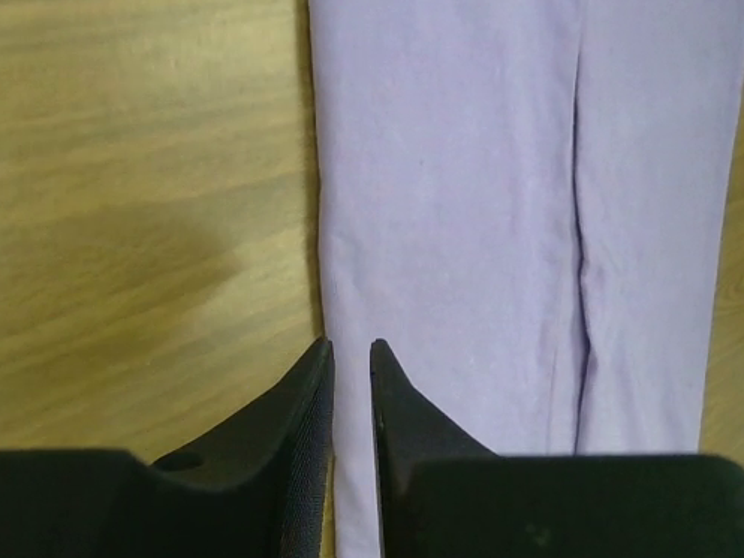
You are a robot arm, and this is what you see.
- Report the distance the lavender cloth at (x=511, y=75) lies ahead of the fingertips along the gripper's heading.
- 11.6 centimetres
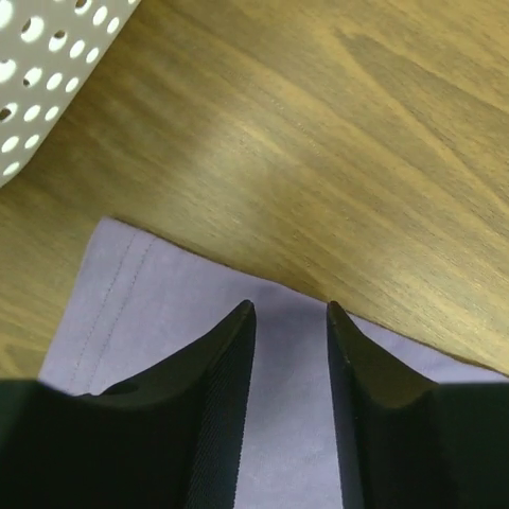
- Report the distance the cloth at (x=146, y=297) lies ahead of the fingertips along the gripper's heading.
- 0.9 centimetres
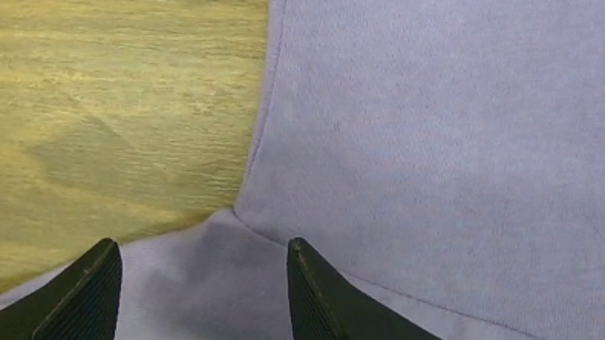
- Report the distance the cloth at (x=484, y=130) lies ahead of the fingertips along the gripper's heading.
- 2.9 centimetres
